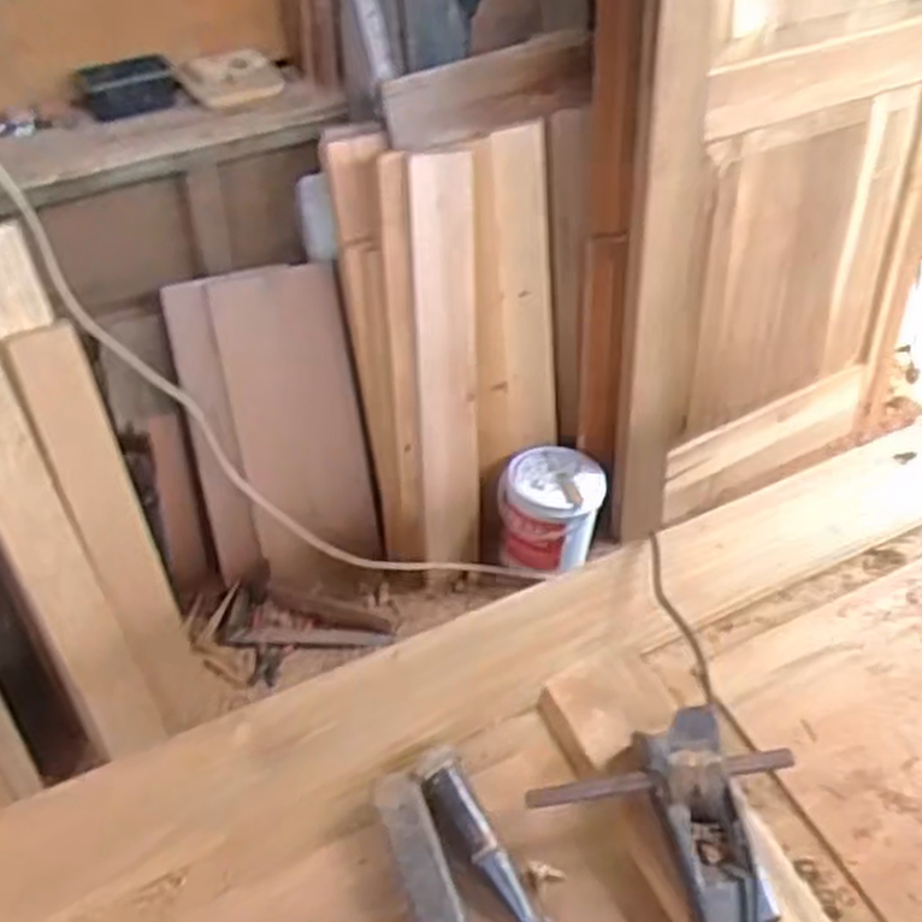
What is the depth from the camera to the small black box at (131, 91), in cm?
160.0
